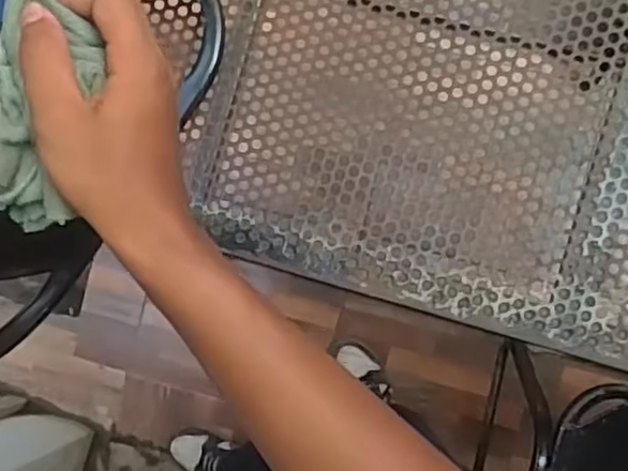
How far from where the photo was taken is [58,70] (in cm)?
32.1

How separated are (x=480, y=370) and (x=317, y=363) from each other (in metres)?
1.146

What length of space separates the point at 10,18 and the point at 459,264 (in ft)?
1.415

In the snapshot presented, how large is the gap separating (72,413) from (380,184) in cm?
102.5

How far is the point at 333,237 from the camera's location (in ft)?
2.135

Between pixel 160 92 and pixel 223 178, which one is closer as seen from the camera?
pixel 160 92

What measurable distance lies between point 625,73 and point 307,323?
2.716ft

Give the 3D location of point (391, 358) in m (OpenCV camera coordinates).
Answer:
(0.153, 0.245, 1.345)

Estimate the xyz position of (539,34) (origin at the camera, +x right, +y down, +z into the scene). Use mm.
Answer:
(208, -183, 652)

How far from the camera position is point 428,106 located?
2.147 ft

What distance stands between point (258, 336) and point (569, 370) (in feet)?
3.744

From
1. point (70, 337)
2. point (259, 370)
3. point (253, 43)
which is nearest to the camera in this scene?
point (259, 370)

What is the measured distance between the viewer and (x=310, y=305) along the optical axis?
1.341 meters

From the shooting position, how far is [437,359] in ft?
4.611

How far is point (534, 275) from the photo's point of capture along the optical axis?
2.058ft

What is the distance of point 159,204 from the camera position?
0.331 m

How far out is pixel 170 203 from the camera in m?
0.335

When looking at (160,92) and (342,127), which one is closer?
(160,92)

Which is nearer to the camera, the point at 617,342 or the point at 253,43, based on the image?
the point at 617,342

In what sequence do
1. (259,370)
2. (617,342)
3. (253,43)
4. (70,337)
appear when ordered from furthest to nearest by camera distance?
(70,337), (253,43), (617,342), (259,370)

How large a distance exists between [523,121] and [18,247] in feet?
1.660

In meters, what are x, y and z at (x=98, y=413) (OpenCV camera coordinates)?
(-0.448, 0.372, 1.401)

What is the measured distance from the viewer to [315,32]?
674 mm
